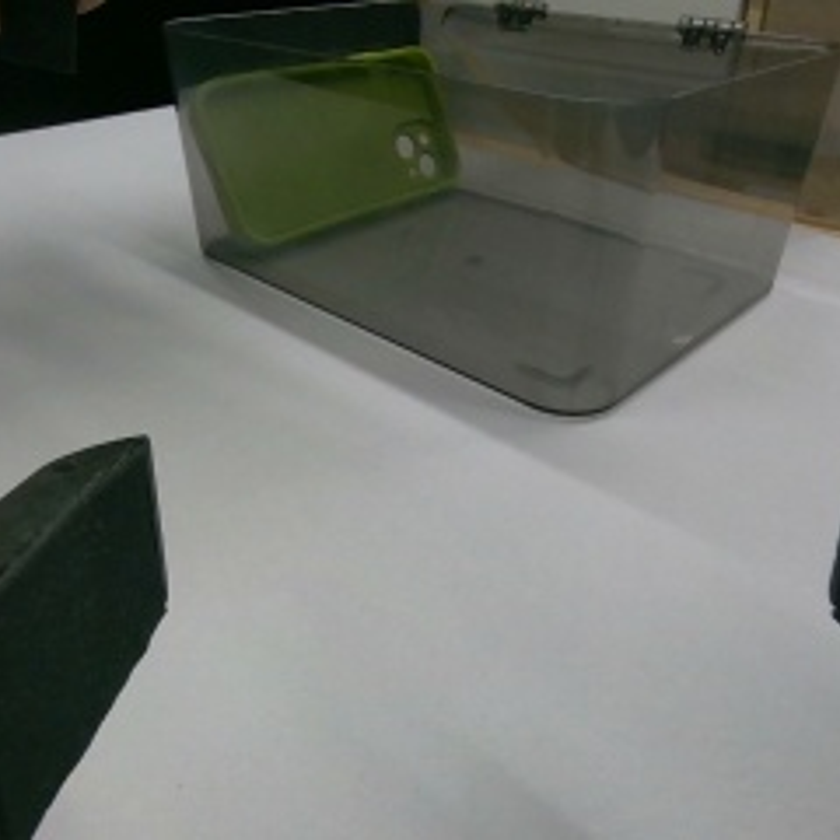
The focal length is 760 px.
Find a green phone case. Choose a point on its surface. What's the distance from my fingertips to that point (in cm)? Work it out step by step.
Where the fingertips would meet: pixel (493, 463), depth ≈ 11.2 cm
Green phone case: pixel (323, 134), depth ≈ 26.5 cm
Ahead = object depth − fingertip depth = 26.5 − 11.2 = 15.3 cm
Right of the fingertips ≈ -4.7 cm
Down from the fingertips ≈ -10.6 cm
Total distance = √(ahead² + right² + down²) = √(15.3² + (-4.7)² + (-10.6)²) = 19.2 cm
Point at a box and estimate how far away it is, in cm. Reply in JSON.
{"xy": [502, 173], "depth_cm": 21.7}
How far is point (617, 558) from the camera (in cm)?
19.6
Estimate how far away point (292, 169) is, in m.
0.285
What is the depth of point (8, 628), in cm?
6.1
